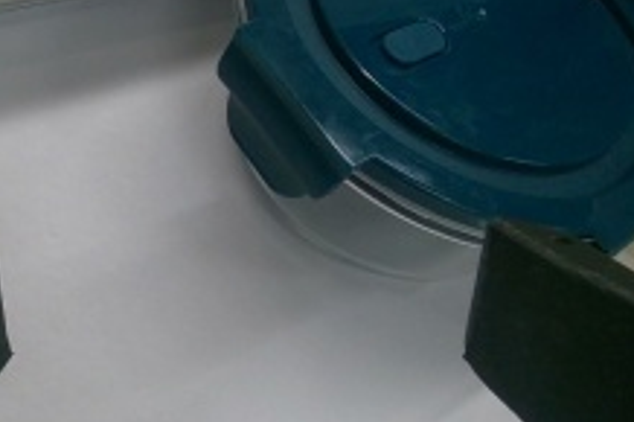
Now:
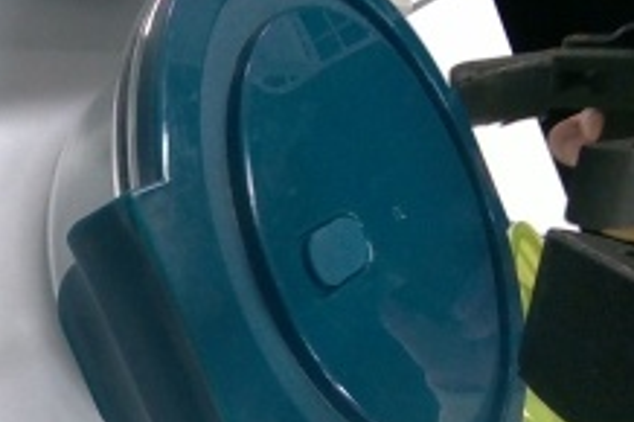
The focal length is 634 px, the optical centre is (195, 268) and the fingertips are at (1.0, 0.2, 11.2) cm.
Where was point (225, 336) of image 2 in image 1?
[312, 88]
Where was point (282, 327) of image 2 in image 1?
[364, 86]
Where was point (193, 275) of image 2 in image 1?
[285, 61]
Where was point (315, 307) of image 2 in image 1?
[394, 75]
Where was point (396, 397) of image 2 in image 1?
[489, 126]
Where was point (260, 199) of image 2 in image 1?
[335, 19]
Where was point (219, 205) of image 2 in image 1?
[304, 25]
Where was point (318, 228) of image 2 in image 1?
[392, 30]
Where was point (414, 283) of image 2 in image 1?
[511, 62]
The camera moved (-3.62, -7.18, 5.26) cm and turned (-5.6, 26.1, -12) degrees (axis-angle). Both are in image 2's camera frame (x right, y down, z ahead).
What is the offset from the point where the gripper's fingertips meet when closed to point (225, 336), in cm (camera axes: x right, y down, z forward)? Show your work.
Match in image 1: (312, 88)
Lens distortion: small
With the camera's turn undone = (312, 88) rotated by (5.6, -26.1, 12) degrees = (63, 15)
Shift in y = 15 - 336 = -321 px
Pixels from centre = 15 - 268 = -253 px
Depth = (focal length * move down - pixels from centre * move ahead) / shift = (634 * (-7.18) - (-253) * 5.26) / (-321) = (-4552.12 - (-1330.78)) / (-321) = -3221.34 / (-321) = 10.0 cm
Right of the camera = (x - centre x) * depth / focal length = (225 - 195) * 10.0 / 634 = 0.5 cm
Down from the camera = (y - centre y) * depth / focal length = (336 - 268) * 10.0 / 634 = 1.1 cm
From the fingertips = (right, down, depth) - fingertips = (0.5, 1.1, 10.0) - (1.0, 0.2, 11.2) = (-0.5, 0.9, -1.2) cm
Is that point where the fingertips would close? yes
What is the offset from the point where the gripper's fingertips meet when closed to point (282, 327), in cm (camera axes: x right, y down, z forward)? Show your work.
Match in image 1: (364, 86)
Lens distortion: small
With the camera's turn undone = (364, 86) rotated by (5.6, -26.1, 12) degrees = (114, 32)
Shift in y = 32 - 327 = -295 px
Pixels from centre = 32 - 268 = -236 px
Depth = (focal length * move down - pixels from centre * move ahead) / shift = (634 * (-7.18) - (-236) * 5.26) / (-295) = (-4552.12 - (-1241.36)) / (-295) = -3310.76 / (-295) = 11.2 cm
Right of the camera = (x - centre x) * depth / focal length = (282 - 195) * 11.2 / 634 = 1.5 cm
Down from the camera = (y - centre y) * depth / focal length = (327 - 268) * 11.2 / 634 = 1.0 cm
From the fingertips = (right, down, depth) - fingertips = (1.5, 1.0, 11.2) - (1.0, 0.2, 11.2) = (0.5, 0.8, 0.0) cm
Is that point where the fingertips would close? yes
